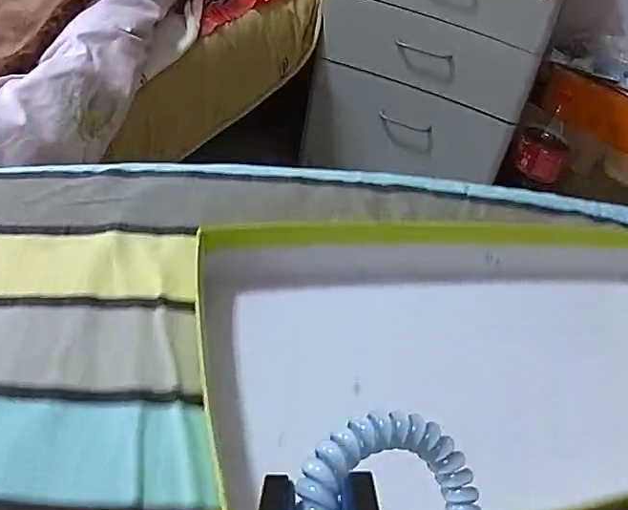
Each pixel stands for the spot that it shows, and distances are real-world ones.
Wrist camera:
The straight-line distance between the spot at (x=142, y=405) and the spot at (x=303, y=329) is 3 in.
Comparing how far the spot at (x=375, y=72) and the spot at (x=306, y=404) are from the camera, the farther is the spot at (x=375, y=72).
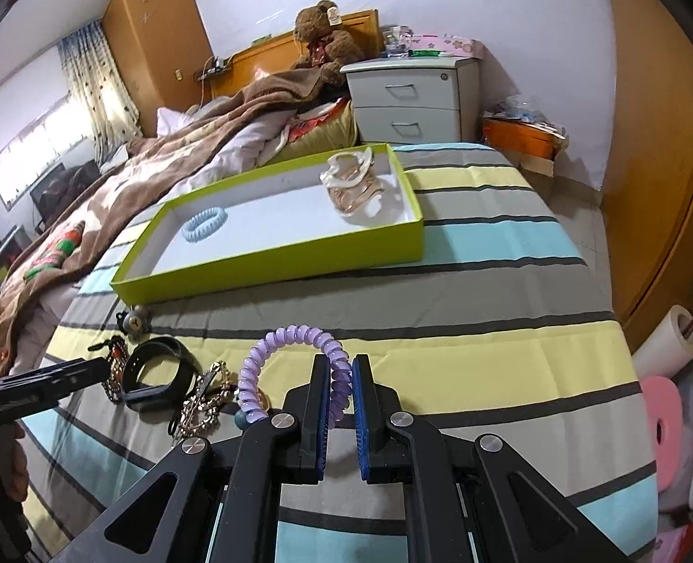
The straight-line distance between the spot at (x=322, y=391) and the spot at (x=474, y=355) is 4 in.
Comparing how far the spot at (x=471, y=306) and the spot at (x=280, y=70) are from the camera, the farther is the spot at (x=280, y=70).
